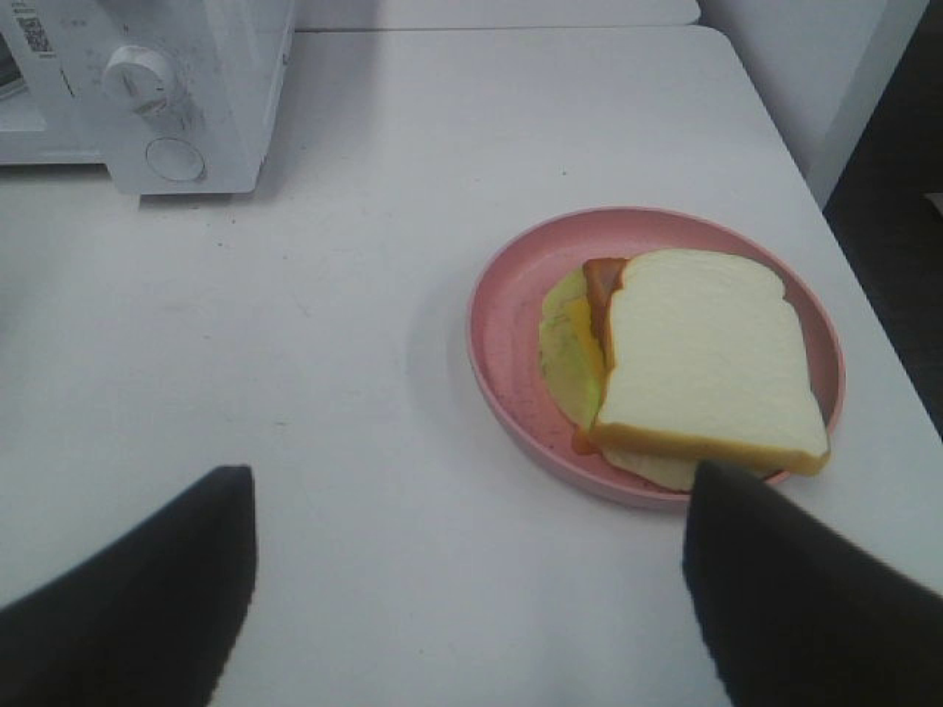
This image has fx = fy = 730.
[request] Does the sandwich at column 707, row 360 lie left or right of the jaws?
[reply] right
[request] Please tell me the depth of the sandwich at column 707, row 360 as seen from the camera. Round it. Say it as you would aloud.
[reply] thirty-eight centimetres
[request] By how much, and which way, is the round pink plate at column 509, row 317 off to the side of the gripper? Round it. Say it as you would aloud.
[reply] three centimetres to the right
